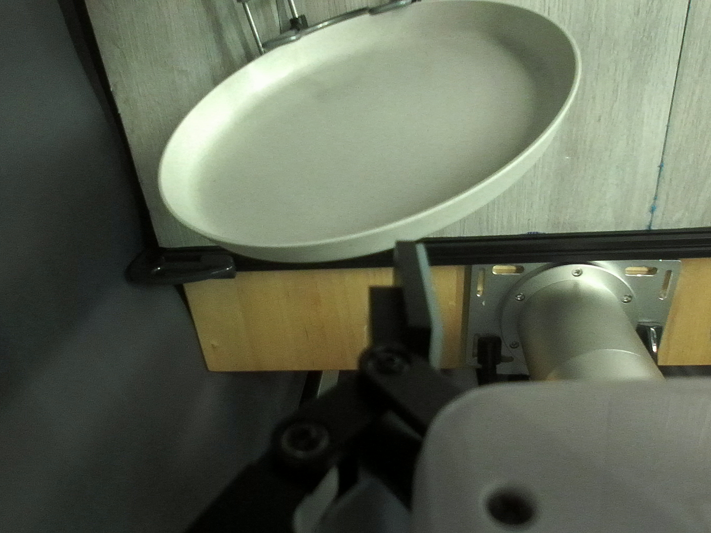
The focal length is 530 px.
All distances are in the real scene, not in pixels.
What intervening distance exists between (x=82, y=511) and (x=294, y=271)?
0.881ft

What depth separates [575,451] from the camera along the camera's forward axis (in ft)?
0.232

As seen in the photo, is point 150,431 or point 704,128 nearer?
point 704,128

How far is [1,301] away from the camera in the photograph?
371 millimetres

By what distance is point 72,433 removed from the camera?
420 millimetres

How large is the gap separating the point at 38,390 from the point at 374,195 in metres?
0.296

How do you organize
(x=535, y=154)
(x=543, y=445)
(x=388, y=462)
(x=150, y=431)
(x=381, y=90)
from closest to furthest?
(x=543, y=445), (x=388, y=462), (x=535, y=154), (x=381, y=90), (x=150, y=431)

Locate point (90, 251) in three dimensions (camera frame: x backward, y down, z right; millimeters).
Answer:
(-462, -13, -230)

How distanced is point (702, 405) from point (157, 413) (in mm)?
527

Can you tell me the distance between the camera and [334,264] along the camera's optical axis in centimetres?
51.4

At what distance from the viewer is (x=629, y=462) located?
0.069 metres

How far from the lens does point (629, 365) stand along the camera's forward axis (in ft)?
1.208

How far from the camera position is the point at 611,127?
0.436 metres

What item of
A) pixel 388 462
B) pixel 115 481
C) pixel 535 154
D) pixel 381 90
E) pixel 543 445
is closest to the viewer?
pixel 543 445

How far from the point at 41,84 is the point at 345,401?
0.445 meters

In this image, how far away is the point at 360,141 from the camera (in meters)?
0.331

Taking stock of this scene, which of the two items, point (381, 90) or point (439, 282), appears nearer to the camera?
point (381, 90)

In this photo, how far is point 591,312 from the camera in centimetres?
42.2

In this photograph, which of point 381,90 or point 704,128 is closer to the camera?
point 381,90

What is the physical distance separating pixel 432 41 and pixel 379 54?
0.044 m

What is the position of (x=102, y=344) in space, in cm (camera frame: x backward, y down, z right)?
(-46.3, 6.8, -22.0)

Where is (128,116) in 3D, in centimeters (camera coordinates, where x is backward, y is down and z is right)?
(-47.9, -13.5, -20.4)

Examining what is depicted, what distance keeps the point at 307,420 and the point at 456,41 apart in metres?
0.350
